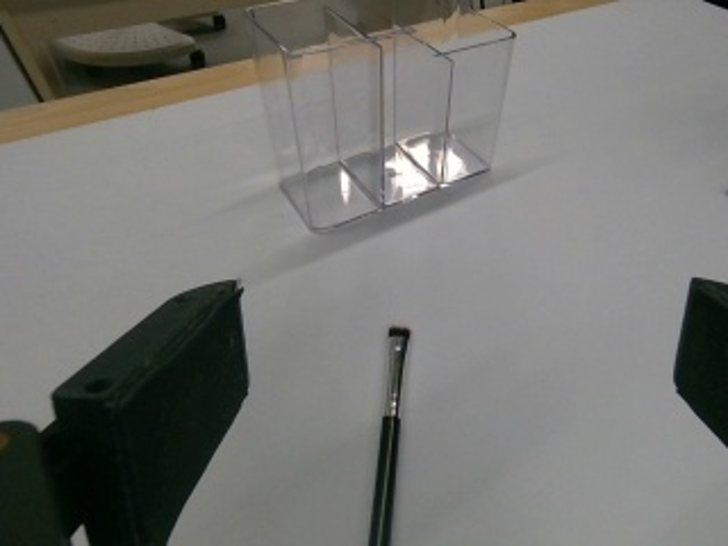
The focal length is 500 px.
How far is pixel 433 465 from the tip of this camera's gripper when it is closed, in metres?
0.10

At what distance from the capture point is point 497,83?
26.9cm

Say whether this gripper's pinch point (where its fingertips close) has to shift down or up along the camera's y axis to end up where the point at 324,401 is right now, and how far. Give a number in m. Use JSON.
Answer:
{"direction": "down", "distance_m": 0.046}

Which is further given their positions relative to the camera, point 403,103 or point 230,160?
point 230,160

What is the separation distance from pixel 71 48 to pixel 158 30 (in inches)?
10.80

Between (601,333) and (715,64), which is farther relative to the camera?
(715,64)

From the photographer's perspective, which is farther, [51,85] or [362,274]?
[51,85]

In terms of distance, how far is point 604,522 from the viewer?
0.17 meters

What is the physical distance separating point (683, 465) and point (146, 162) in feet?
1.11

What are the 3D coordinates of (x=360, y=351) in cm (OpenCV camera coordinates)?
(-0.1, 3.5, 22.4)

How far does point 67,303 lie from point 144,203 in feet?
0.26

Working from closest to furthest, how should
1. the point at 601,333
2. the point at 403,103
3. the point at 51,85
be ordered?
the point at 601,333
the point at 403,103
the point at 51,85

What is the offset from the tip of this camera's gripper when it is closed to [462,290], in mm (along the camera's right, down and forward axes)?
(30, 1, 135)

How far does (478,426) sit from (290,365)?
0.280 ft

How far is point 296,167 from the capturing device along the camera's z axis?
25.6 centimetres

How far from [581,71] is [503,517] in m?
0.39

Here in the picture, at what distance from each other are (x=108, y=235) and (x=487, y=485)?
238 millimetres

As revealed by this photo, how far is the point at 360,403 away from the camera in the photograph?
206 mm

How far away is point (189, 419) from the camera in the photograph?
77 millimetres

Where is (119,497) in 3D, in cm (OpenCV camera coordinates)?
(-3.0, 2.8, 6.4)

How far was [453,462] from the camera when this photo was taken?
187 mm

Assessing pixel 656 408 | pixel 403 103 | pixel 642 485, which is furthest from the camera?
pixel 403 103

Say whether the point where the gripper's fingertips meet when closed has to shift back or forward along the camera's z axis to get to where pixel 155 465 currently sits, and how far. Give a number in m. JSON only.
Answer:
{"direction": "back", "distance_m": 0.043}

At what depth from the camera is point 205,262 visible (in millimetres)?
269

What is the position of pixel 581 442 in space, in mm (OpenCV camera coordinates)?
(87, 68, 189)

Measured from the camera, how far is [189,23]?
2079mm

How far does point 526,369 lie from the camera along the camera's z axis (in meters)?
0.21
